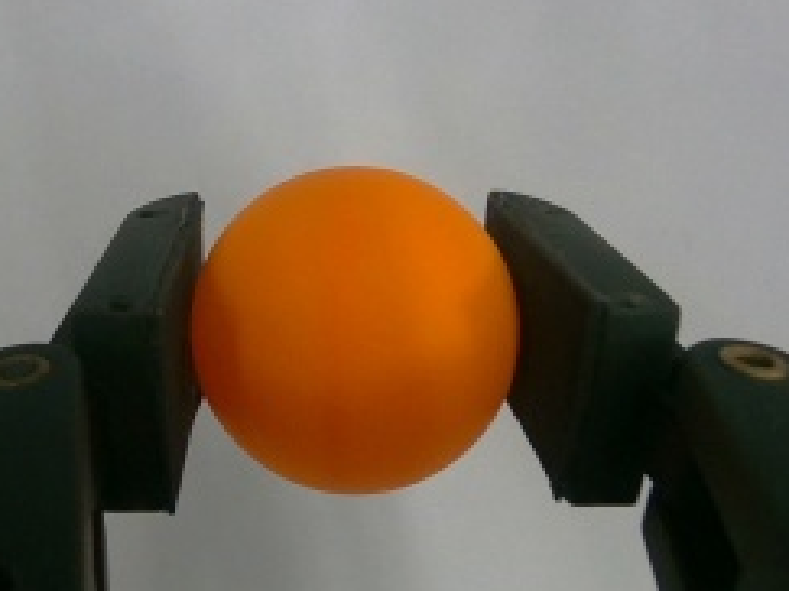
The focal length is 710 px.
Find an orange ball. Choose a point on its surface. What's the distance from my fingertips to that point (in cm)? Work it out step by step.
Where the fingertips would meet: at (350, 307), depth: about 11.2 cm
Orange ball: at (355, 323), depth: about 8.3 cm
Forward = object depth - fingertip depth = 8.3 - 11.2 = -2.9 cm
Right of the fingertips: about -0.2 cm
Down from the fingertips: about 0.0 cm
Straight-line distance = sqrt(forward^2 + right^2 + down^2) = sqrt((-2.9)^2 + (-0.2)^2 + 0.0^2) = 2.9 cm
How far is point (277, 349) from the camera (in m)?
0.085
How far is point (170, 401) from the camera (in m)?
0.080
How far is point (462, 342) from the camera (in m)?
0.084
